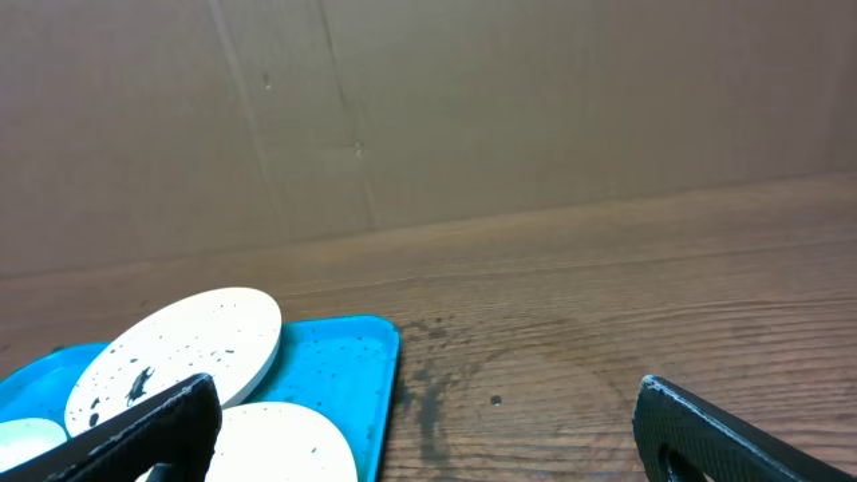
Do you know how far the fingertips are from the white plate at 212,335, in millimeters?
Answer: 408 millimeters
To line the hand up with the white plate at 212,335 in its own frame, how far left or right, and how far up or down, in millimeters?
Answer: left by 217 millimeters / down by 199 millimeters
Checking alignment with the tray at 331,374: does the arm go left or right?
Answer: left
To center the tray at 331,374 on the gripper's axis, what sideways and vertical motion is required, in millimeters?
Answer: left by 82 millimeters / down by 191 millimeters
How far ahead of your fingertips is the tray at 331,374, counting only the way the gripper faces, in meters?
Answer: 0.221 meters
